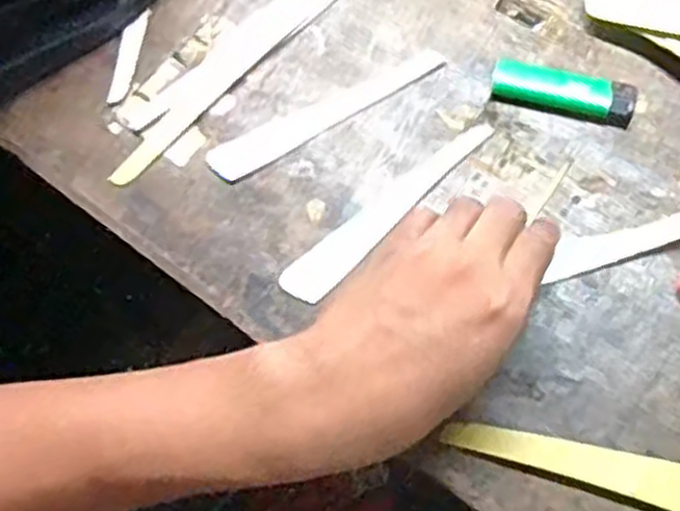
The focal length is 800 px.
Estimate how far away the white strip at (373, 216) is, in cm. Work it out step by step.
Edge pixels: (289, 294), (492, 126)
Physical size ≈ 14.5 cm
Size in the image = √((492 − 289)² + (294 − 126)²) = 264 px
Distance from the camera = focal length × physical size ÷ size in the image = 800 × 14.5 ÷ 264 = 43.9 cm
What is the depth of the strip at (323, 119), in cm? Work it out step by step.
Edge pixels: (211, 171), (445, 59)
Physical size ≈ 15.3 cm
Size in the image = √((445 − 211)² + (171 − 59)²) = 259 px
Distance from the camera = focal length × physical size ÷ size in the image = 800 × 15.3 ÷ 259 = 47.3 cm
